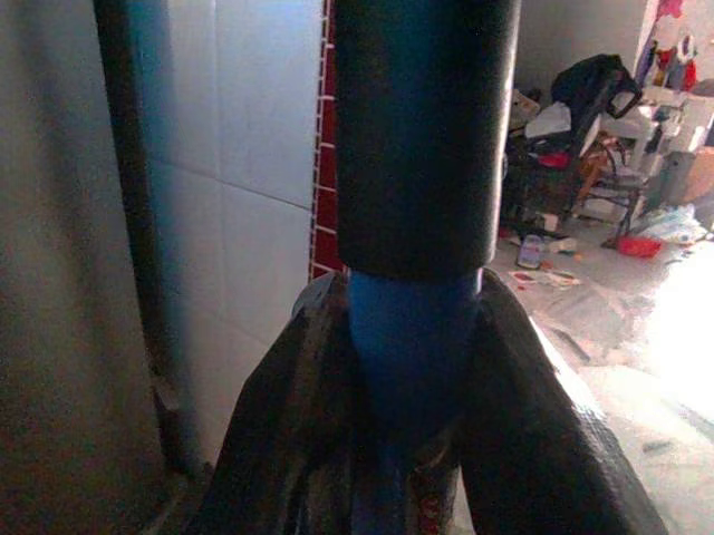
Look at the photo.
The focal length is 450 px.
Measured from the camera, the point at 464,369 is 72 mm away.
The range from the camera to the point at 456,376 is 72 mm.
The depth of the blue broom handle near 411,349 is 67 mm.
Between the point at 204,71 and the point at 402,396, the greater distance from the camera belongs to the point at 204,71.
The point at 142,99 lies at roughly 687 mm from the camera.
The direct distance between the blue broom handle near 411,349 and the point at 268,42 works out to 519 mm.
The camera is separated from the point at 214,128 by 606 mm.
The point at 268,42 lies at roughly 505 mm from the camera.
